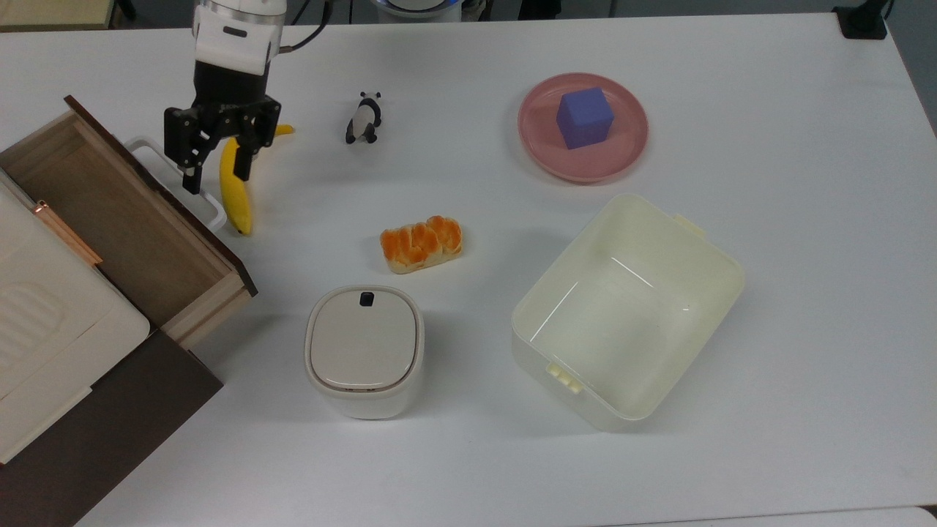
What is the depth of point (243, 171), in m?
0.800
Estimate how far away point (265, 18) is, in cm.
64.7
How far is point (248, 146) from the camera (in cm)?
77.6
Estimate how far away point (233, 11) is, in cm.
63.0
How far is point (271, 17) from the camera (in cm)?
65.1
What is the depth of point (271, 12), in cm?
65.0
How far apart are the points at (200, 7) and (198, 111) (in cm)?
11.1
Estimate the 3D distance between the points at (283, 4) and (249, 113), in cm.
13.4
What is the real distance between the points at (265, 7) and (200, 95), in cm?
12.2
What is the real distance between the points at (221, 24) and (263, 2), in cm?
4.6
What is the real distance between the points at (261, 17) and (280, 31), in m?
0.027
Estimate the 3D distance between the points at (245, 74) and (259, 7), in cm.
7.2
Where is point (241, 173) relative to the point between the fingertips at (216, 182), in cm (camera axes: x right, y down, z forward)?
2.4, -1.4, 1.9
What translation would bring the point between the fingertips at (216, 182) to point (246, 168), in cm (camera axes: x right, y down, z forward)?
3.1, -1.9, 1.4
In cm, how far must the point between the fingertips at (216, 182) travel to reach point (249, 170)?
4.2
